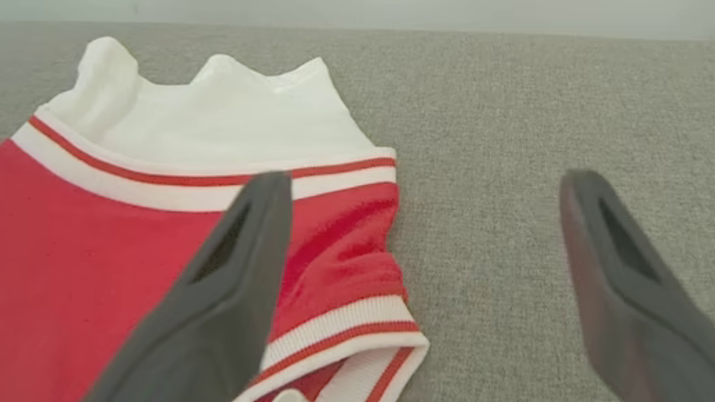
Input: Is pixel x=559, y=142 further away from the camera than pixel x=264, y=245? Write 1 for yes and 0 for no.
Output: 1
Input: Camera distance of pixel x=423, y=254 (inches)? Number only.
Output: 9.5
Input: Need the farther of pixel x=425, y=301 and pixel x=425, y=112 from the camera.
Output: pixel x=425, y=112
